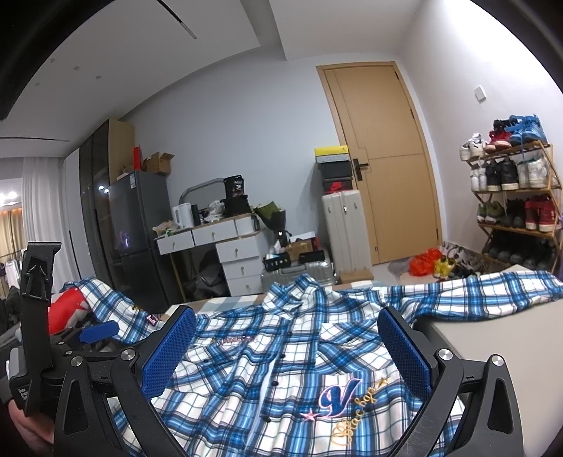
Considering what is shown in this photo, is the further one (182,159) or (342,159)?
(182,159)

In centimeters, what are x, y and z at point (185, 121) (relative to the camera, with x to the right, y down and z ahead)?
(-101.0, -123.2, 174.4)

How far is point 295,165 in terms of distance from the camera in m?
1.73

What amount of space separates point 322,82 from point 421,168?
116.5 centimetres

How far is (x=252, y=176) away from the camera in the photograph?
1.79 meters

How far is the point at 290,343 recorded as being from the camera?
372 millimetres

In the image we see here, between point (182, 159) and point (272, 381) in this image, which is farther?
point (182, 159)

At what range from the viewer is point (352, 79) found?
1.49 metres

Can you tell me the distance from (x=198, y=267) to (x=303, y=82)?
1.96 meters

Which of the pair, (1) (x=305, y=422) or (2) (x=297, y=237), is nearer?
(1) (x=305, y=422)

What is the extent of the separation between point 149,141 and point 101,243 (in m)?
1.19

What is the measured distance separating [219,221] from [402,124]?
1.74m

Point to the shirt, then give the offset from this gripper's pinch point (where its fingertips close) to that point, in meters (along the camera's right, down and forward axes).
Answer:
[282,352], offset (-0.011, 0.152, 0.223)

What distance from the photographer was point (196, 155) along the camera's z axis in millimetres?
1797

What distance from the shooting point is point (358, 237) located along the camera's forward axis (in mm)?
1363

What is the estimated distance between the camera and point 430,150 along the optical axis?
4.869 ft

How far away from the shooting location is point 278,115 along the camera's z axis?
1.66 m

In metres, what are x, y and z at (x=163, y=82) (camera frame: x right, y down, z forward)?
(-1.363, -1.785, 1.589)
